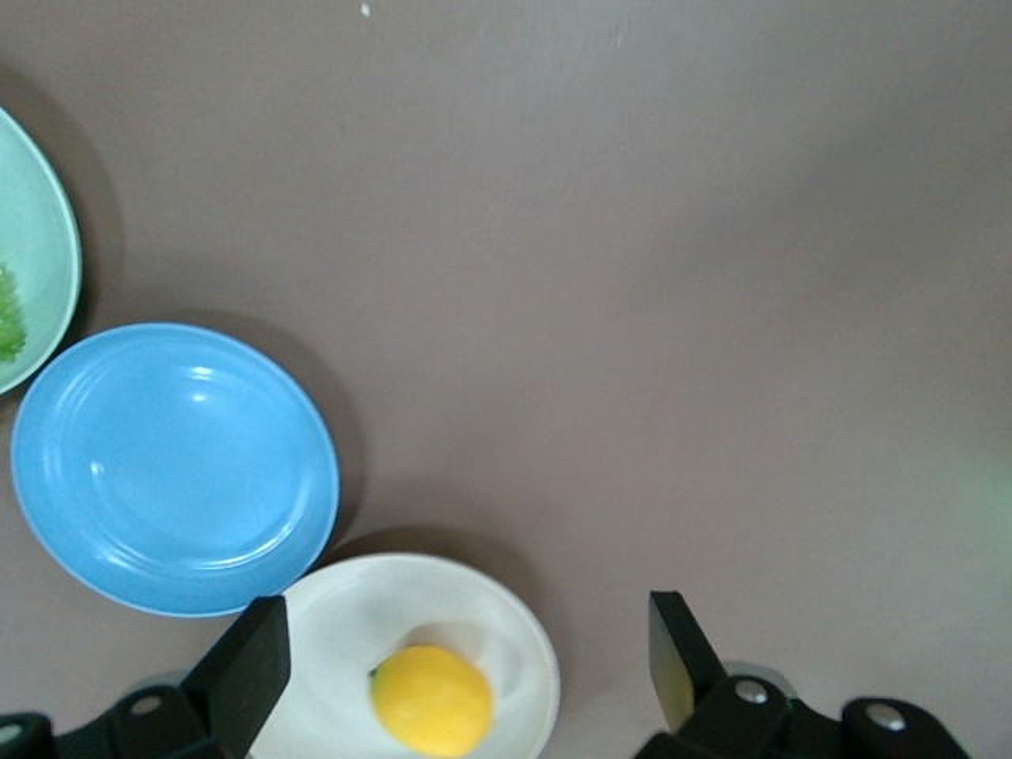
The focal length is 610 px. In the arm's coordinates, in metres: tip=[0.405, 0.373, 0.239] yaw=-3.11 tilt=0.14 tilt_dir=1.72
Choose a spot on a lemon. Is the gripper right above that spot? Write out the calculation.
Lemon: pixel (430, 694)
Spot straight below the gripper: (482, 381)
Offset right in the image ≈ -0.037 m
Offset up in the image ≈ -0.187 m
Image right, in the arm's axes = (cos(yaw), sin(yaw)) = (cos(-3.11), sin(-3.11)) = (-1.000, -0.032)
Image up, in the arm's axes = (-sin(yaw), cos(yaw)) = (0.032, -1.000)
Move = offset right × image right + offset up × image up = -0.037 × (-1.000, -0.032) + (-0.187) × (0.032, -1.000) = (0.031, 0.188) m
New position = tip + move = (0.405, 0.373) + (0.031, 0.188) = (0.436, 0.561) m
Distance to move = √(0.031² + 0.188²) = 0.191 m
Lined up (within 0.02 m)? 0.191 ≥ 0.02, so no
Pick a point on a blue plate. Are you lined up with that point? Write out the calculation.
Blue plate: pixel (174, 459)
Spot straight below the gripper: (482, 381)
Offset right in the image ≈ -0.200 m
Offset up in the image ≈ -0.045 m
Image right, in the arm's axes = (cos(yaw), sin(yaw)) = (cos(-3.11), sin(-3.11)) = (-1.000, -0.032)
Image up, in the arm's axes = (-sin(yaw), cos(yaw)) = (0.032, -1.000)
Move = offset right × image right + offset up × image up = -0.200 × (-1.000, -0.032) + (-0.045) × (0.032, -1.000) = (0.199, 0.051) m
New position = tip + move = (0.405, 0.373) + (0.199, 0.051) = (0.604, 0.424) m
Distance to move = √(0.199² + 0.051²) = 0.205 m
Lined up (within 0.02 m)? 0.205 ≥ 0.02, so no
